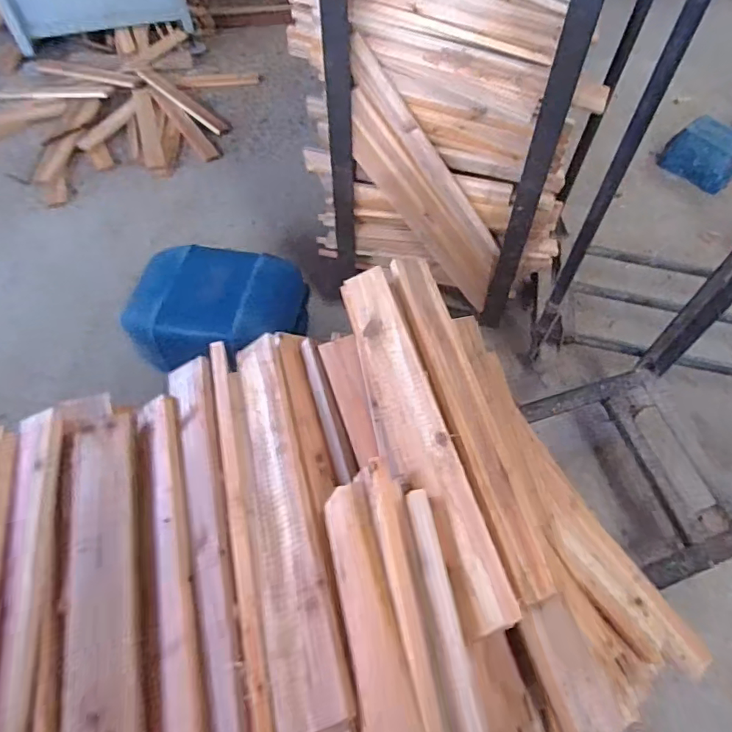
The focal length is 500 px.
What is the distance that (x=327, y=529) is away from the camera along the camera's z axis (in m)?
0.645

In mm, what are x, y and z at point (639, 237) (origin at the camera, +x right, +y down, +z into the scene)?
(1007, -470, 1703)

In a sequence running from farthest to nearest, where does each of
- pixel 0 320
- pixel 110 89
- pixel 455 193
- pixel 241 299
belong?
pixel 110 89
pixel 0 320
pixel 241 299
pixel 455 193

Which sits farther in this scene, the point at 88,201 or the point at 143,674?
the point at 88,201

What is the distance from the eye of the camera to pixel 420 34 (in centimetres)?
84.9

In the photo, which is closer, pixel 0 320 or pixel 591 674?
pixel 591 674

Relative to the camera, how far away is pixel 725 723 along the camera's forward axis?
1.085 m

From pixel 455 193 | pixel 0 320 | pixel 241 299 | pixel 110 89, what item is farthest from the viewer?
pixel 110 89

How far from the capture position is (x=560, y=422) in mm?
1395

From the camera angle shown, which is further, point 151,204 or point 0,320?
point 151,204

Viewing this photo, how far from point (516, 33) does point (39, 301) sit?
1.607 metres

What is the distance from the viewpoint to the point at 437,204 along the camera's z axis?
3.725 ft

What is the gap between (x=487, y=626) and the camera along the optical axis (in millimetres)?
547

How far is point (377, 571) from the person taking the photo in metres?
0.579

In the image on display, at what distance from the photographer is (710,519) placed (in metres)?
1.130

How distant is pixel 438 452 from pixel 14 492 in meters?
0.561

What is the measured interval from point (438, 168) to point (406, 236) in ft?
0.735

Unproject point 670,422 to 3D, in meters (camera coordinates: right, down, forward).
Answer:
(0.794, 0.143, 1.258)

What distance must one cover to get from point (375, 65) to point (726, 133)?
1.863 meters

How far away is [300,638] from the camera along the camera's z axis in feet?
1.944

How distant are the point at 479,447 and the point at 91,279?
1550 mm

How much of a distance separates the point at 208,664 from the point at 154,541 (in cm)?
17.5

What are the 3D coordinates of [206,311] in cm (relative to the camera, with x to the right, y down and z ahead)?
(-39.8, -14.8, 132.3)
